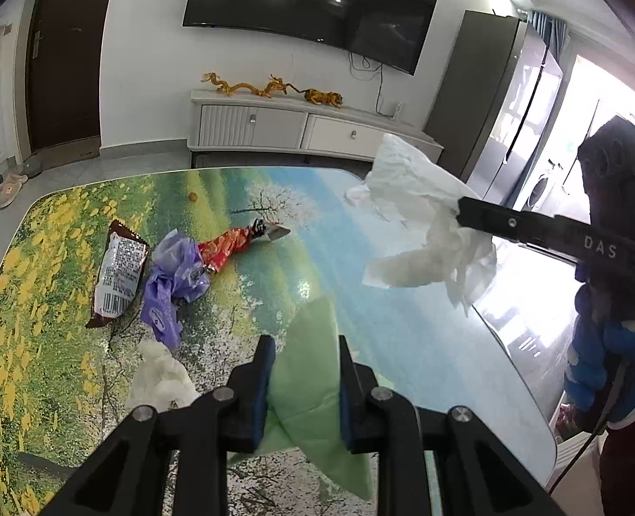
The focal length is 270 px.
Q: Tell which is farther away: the brown snack wrapper at (x=118, y=275) or the crumpled white tissue at (x=160, y=372).
[a] the crumpled white tissue [b] the brown snack wrapper
A: [b] the brown snack wrapper
Q: Which one is farther, camera-wise: the purple bag at (x=171, y=280) or the red wrapper at (x=226, y=251)?
[a] the red wrapper [b] the purple bag
A: [a] the red wrapper
Q: Quick one: the pale green sheet at (x=307, y=389) or the picture-printed table at (x=417, y=350), which is farther out from the camera?
[a] the pale green sheet [b] the picture-printed table
A: [b] the picture-printed table
